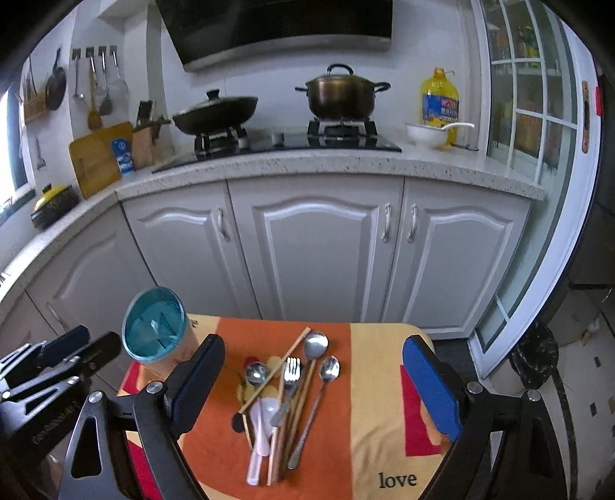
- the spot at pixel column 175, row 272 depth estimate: 78.7 centimeters.
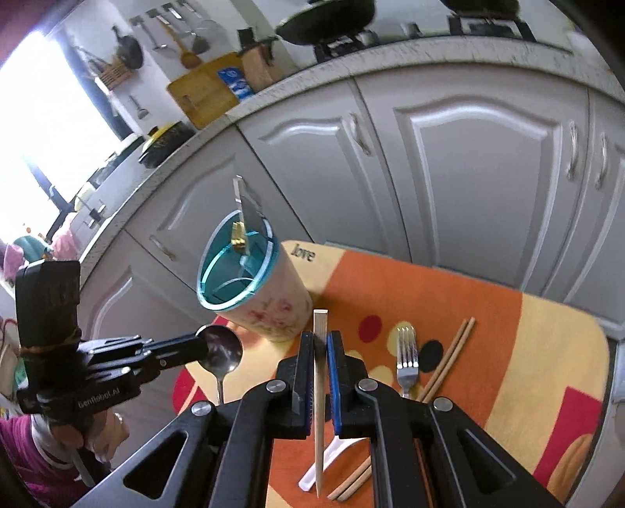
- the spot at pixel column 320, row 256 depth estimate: 38.8 centimeters.
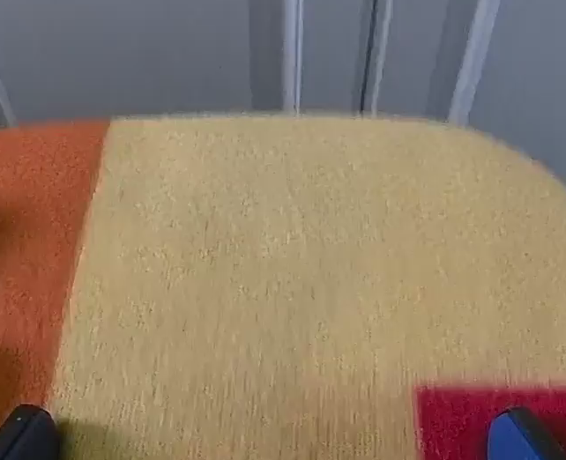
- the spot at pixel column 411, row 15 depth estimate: 42.1 centimeters.
